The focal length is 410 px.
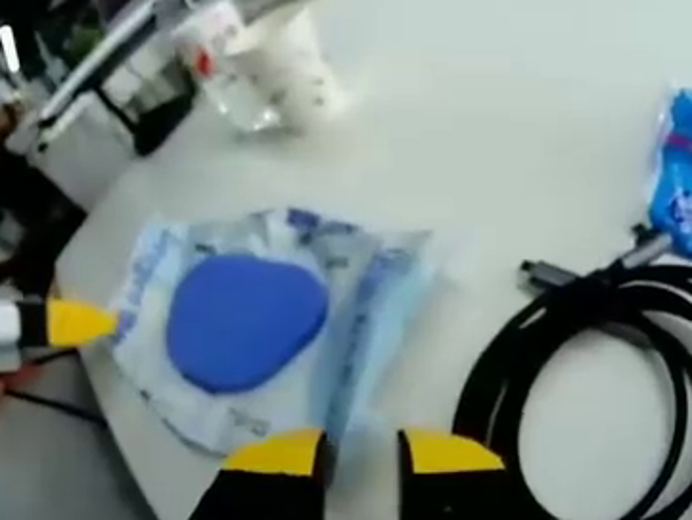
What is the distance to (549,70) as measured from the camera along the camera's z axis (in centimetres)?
21.5

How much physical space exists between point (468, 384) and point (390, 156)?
5.84 inches

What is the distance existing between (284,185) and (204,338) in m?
0.117

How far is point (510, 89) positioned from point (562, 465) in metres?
0.209

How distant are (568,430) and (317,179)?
0.652 feet

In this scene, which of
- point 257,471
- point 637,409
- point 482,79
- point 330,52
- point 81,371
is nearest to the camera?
point 257,471

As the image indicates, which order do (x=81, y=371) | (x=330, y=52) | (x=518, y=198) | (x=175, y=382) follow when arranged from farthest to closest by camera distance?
(x=330, y=52) → (x=81, y=371) → (x=175, y=382) → (x=518, y=198)

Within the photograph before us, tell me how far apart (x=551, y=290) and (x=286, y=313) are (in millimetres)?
113

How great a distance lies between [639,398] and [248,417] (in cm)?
15.4

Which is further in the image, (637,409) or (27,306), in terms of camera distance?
(27,306)

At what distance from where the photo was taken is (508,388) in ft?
0.389

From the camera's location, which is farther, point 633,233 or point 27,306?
point 27,306

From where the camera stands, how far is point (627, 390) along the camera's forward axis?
108 millimetres

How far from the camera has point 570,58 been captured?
0.698ft

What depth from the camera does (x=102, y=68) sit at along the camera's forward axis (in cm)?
39.4

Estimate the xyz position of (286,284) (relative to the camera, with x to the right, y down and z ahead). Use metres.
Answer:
(-0.028, 0.012, 0.193)

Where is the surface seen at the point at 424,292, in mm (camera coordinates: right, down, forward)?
(33, 14, 169)

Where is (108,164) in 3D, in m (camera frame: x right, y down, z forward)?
(-1.011, -0.403, 1.485)

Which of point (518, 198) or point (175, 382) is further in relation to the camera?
point (175, 382)

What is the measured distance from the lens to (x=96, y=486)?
18.7 centimetres

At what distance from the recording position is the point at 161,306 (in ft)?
0.769

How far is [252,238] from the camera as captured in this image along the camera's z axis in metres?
0.225

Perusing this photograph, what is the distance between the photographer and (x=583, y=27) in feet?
0.740
